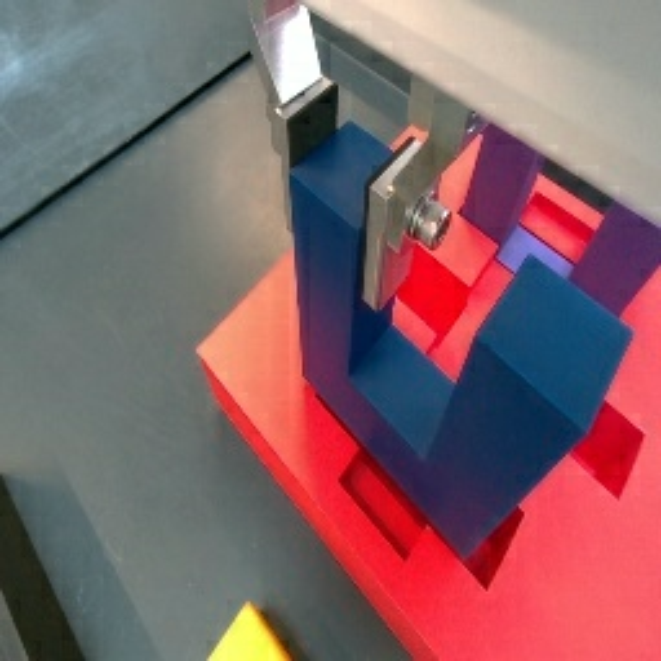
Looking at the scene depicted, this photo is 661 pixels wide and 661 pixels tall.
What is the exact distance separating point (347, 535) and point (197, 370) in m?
0.146

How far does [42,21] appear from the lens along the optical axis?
33.9 centimetres

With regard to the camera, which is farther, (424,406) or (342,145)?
(424,406)

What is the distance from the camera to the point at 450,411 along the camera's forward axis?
13.2 centimetres

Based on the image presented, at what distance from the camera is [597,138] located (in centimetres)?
6.0

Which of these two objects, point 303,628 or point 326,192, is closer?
point 326,192

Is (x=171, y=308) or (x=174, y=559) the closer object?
(x=174, y=559)

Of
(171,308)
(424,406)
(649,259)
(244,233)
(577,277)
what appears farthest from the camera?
(244,233)

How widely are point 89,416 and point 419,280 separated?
231 mm

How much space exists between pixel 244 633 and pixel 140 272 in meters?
0.219

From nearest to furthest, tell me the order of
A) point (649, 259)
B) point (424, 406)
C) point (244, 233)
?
point (424, 406) < point (649, 259) < point (244, 233)

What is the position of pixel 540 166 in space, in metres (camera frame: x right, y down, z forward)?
(0.125, -0.070, 0.229)

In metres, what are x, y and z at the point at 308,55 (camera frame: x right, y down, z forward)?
(-0.005, -0.067, 0.131)

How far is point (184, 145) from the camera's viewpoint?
375 millimetres

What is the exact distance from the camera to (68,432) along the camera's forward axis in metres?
0.262

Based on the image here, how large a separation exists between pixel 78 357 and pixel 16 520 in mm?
85

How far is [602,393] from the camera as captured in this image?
3.93 inches

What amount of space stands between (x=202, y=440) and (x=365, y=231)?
17.7 centimetres

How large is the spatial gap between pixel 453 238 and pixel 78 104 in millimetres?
332

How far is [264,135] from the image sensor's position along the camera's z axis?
38.0 centimetres

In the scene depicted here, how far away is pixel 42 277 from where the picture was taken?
1.028 feet

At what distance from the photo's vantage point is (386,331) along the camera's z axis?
0.190 meters

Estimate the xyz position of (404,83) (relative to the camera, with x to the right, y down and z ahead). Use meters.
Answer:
(0.083, -0.190, 0.413)
